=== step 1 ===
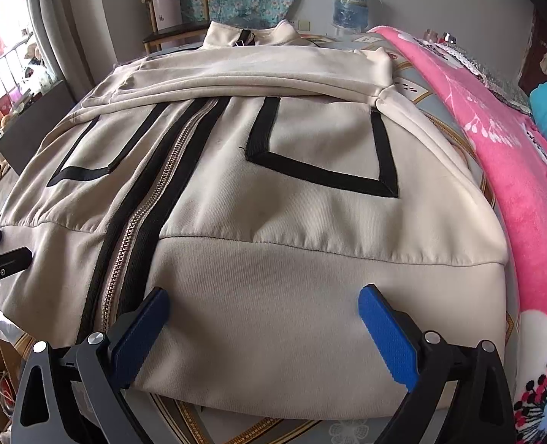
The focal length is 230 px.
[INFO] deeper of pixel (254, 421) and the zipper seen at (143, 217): the zipper seen at (143, 217)
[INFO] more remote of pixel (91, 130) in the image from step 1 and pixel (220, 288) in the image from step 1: pixel (91, 130) in the image from step 1
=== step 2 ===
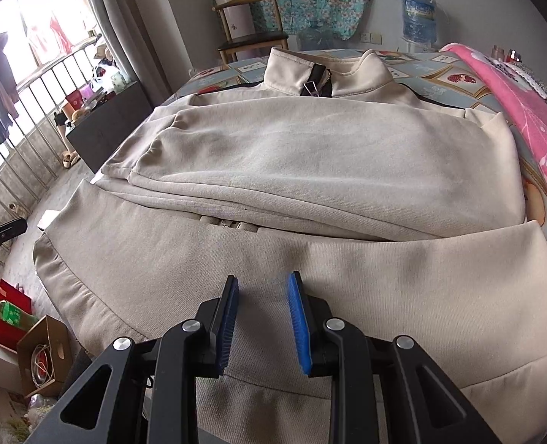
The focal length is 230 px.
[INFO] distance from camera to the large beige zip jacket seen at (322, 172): 6.7 inches
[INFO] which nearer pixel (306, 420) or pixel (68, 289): pixel (306, 420)
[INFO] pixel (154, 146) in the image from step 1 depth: 6.8 inches
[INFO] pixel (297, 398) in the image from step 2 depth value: 3.3 inches
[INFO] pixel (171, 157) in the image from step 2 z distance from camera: 8.8 inches
